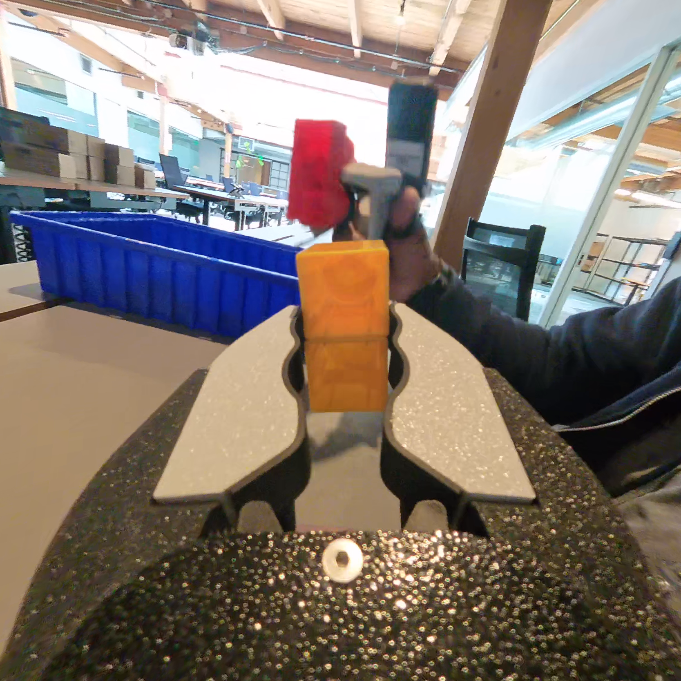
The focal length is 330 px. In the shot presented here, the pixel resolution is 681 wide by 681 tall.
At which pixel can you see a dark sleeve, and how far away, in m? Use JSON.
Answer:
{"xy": [590, 362], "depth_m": 0.365}

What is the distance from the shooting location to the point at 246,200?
14.052 feet

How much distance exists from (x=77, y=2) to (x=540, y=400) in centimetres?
772.6

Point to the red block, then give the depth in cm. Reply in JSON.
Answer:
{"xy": [319, 175], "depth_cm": 20.1}

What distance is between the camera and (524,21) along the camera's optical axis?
4.377ft

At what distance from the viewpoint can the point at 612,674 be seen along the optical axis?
0.128ft

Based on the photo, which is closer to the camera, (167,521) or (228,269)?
(167,521)

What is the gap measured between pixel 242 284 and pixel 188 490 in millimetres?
370

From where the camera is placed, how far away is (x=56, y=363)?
1.048 feet

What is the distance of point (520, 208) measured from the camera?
373.2 cm

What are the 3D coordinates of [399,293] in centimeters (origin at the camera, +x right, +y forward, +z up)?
(6.0, 33.8, 4.9)

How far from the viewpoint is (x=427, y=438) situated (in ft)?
0.236

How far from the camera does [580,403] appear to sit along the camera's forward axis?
37.3 centimetres

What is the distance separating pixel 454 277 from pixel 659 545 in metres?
0.279

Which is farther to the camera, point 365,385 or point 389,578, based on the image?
point 365,385

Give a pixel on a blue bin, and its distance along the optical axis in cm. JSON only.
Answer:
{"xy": [158, 273], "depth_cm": 42.2}

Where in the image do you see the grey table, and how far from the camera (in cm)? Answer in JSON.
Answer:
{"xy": [81, 391], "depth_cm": 28.8}

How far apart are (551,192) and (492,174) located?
239.9cm

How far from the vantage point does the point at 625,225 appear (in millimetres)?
3659

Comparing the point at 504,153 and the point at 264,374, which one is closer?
the point at 264,374

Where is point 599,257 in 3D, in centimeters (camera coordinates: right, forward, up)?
(299.7, 376.5, 96.8)
